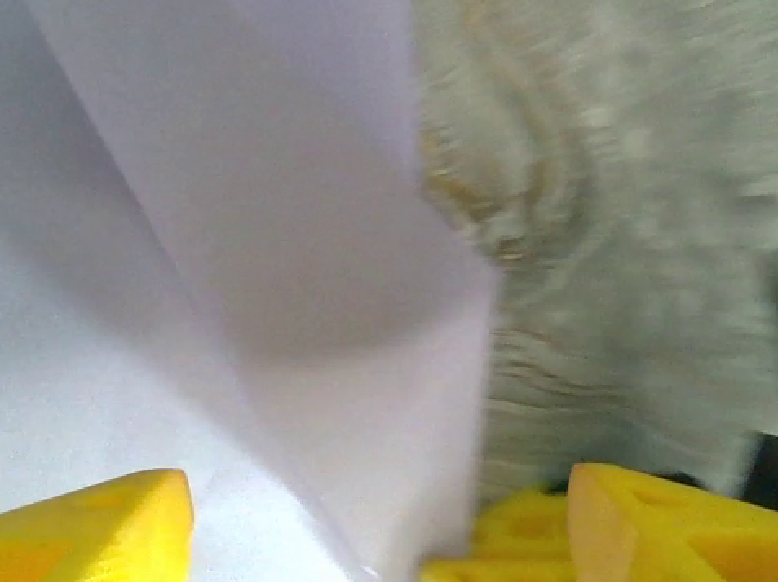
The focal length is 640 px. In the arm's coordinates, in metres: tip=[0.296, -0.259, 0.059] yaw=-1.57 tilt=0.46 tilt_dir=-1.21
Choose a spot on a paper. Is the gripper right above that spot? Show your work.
Paper: pixel (165, 279)
Going straight down, the gripper lands at: (286, 377)
Gap right in the picture ~ -0.021 m
Gap up in the picture ~ 0.025 m
Picture right, in the arm's axes = (cos(yaw), sin(yaw)) = (cos(-1.57), sin(-1.57)) = (0.001, -1.000)
Picture up, in the arm's axes = (-sin(yaw), cos(yaw)) = (1.000, 0.001)
Move = gap right * picture right + gap up * picture up = -0.021 * (0.001, -1.000) + 0.025 * (1.000, 0.001) = (0.025, 0.021) m
Goal = tip + move = (0.296, -0.259) + (0.025, 0.021) = (0.321, -0.238) m
Distance to move = sqrt(0.025**2 + 0.021**2) = 0.033 m
Lined up (within 0.02 m)? 0.033 >= 0.02, so no
